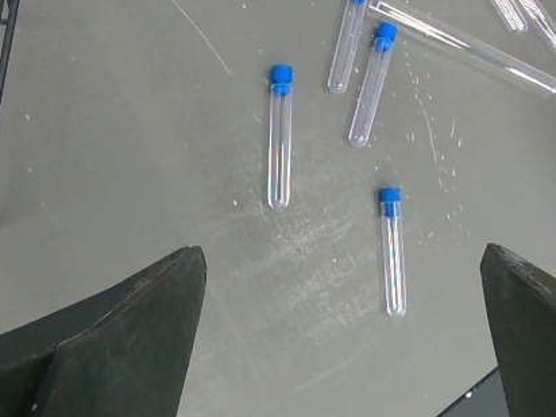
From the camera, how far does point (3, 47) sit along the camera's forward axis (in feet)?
0.94

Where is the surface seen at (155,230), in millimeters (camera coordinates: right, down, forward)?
(-67, 12, 304)

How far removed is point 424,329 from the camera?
1.159 feet

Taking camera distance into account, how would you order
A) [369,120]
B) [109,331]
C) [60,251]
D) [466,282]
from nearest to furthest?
[109,331], [60,251], [369,120], [466,282]

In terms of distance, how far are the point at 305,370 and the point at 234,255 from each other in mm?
84

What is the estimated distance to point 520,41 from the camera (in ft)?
1.29

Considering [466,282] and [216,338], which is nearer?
[216,338]

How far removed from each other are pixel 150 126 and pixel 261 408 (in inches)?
6.93

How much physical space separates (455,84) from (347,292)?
6.74 inches

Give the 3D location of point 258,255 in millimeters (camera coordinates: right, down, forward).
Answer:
(-11, 28, 321)

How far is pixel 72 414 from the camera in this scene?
3.29 inches

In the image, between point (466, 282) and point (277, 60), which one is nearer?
point (277, 60)

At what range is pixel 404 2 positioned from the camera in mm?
362

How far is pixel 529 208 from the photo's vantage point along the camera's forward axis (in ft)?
1.27

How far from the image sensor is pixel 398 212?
344 millimetres

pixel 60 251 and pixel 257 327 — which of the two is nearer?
pixel 60 251

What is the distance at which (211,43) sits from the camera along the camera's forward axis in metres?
0.32

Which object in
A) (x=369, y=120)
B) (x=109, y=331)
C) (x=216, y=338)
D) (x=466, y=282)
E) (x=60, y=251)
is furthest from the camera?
(x=466, y=282)

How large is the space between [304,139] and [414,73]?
0.324ft

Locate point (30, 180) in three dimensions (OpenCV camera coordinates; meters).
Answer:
(-0.127, -0.015, 0.287)

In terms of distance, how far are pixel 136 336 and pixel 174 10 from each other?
25.2 centimetres

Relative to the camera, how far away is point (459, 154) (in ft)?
1.21
